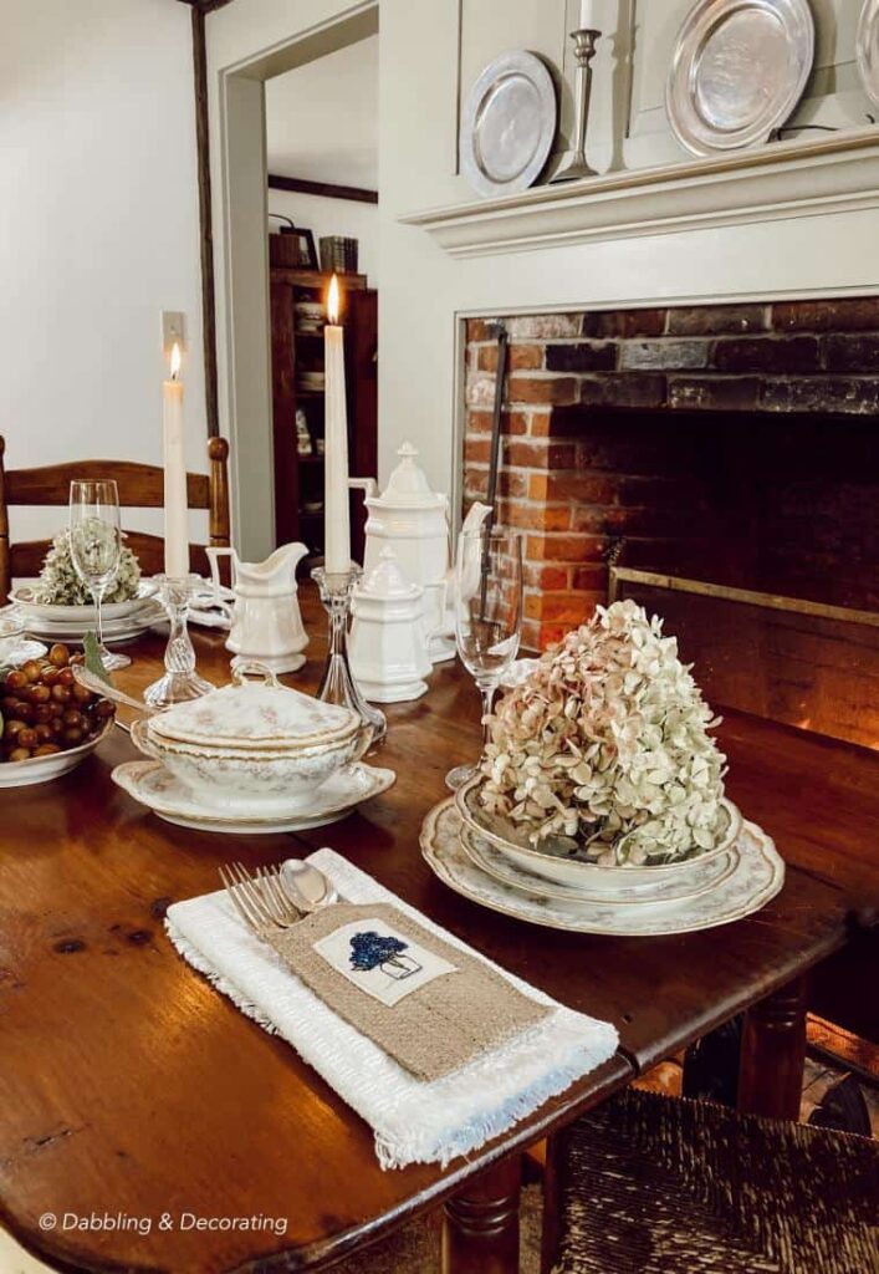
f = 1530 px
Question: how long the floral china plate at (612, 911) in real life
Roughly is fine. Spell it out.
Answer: twenty-three centimetres

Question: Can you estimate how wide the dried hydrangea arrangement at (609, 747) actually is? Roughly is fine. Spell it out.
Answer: seventeen centimetres

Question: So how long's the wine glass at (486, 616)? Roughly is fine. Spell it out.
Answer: twenty-one centimetres

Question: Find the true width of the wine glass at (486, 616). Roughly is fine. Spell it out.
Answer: five centimetres

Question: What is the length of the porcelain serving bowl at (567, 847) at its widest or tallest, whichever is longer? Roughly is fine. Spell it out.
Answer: seventeen centimetres

